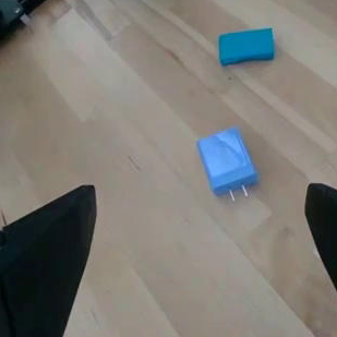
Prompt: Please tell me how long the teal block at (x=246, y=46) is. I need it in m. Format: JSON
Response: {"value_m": 0.063}

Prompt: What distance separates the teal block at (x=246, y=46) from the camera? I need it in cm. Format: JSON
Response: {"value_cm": 41.0}

